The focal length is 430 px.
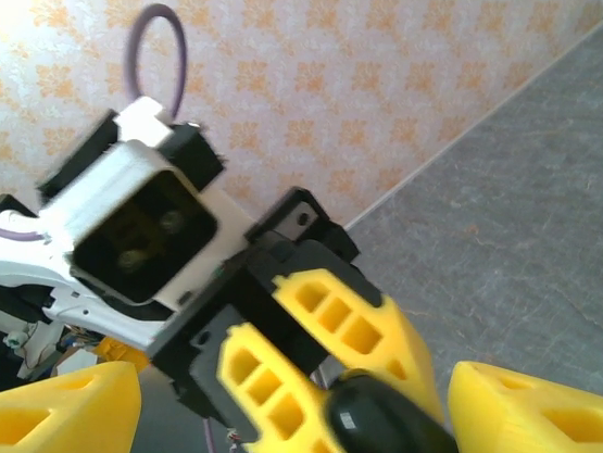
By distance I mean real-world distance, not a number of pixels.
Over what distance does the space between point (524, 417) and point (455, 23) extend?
0.74 meters

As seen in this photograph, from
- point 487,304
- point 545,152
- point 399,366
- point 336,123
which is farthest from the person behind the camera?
point 336,123

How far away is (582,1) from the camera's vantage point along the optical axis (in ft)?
2.32

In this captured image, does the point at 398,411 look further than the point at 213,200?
No

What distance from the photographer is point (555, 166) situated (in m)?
0.54

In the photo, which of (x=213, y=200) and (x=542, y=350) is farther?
(x=542, y=350)

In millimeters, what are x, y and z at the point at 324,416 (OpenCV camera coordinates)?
(6, 50, 112)

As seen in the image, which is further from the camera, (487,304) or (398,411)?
(487,304)

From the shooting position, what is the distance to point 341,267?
150mm

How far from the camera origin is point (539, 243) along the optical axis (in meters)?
0.49

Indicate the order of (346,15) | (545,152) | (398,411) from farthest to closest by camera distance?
(346,15) → (545,152) → (398,411)

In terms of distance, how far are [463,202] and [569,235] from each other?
6.08 inches

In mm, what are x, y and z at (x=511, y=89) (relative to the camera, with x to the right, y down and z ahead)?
(376, -246, 762)

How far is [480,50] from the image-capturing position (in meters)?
0.71

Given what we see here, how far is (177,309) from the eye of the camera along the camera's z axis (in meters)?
0.18

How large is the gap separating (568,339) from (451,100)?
476mm

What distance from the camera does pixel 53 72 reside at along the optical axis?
589mm

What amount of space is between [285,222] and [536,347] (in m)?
0.36

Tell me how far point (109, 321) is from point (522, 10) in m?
0.77

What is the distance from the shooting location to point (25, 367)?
1197 mm

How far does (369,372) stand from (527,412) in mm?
51

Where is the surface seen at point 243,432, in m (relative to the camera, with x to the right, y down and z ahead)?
(-0.018, 0.063, 0.130)

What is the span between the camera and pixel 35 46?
56.9 centimetres
